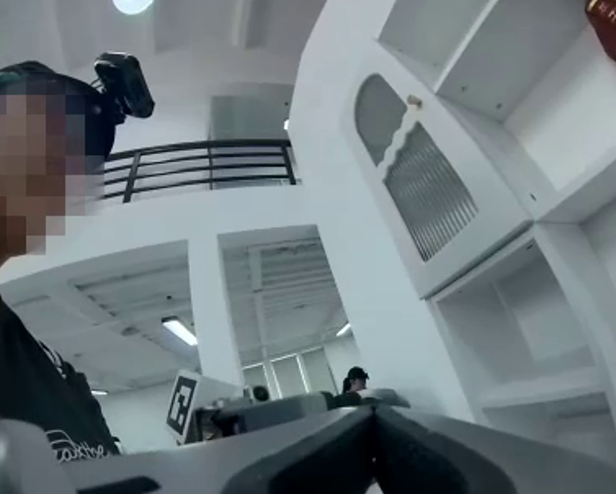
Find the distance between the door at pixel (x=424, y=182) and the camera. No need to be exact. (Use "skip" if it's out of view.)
The depth is 46 centimetres.
